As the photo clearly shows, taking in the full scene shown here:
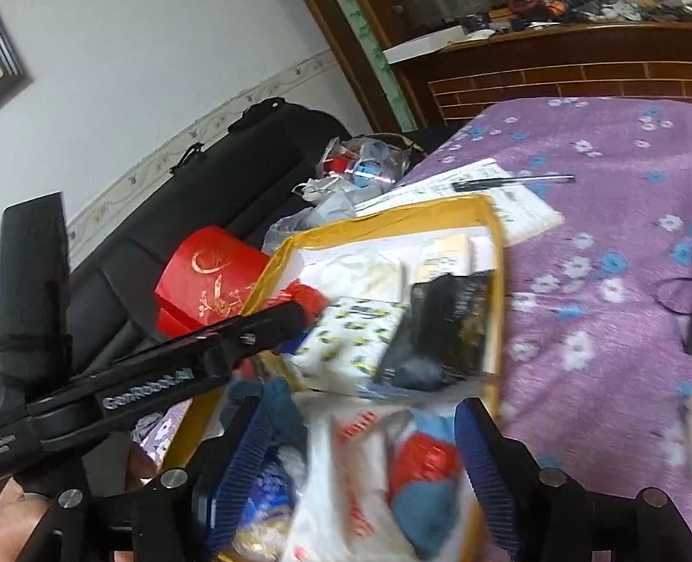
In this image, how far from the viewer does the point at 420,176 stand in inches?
18.75

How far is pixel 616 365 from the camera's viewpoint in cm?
18.6

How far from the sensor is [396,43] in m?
1.22

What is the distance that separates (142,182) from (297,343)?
1230 millimetres

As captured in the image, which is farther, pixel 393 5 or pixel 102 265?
pixel 393 5

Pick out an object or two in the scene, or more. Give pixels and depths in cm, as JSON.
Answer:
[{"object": "purple flowered tablecloth", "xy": [657, 228], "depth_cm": 24.2}, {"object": "white packet", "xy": [343, 498], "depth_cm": 16.5}]

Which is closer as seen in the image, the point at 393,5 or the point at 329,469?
the point at 329,469

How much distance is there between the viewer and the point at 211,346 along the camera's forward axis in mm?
123

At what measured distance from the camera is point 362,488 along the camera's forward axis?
0.17m

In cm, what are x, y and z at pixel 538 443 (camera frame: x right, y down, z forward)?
(10.7, 9.0, 17.8)

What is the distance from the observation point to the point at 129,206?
1.17 m

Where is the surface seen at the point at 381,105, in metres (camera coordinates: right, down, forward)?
(0.151, -0.787, 1.557)

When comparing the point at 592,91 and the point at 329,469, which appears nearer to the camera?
the point at 329,469

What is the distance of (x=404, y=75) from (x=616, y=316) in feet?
4.41

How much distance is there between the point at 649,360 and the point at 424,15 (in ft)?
4.89

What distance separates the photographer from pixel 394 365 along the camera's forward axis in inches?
7.80

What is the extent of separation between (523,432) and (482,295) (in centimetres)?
9.1

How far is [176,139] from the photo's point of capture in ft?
4.09
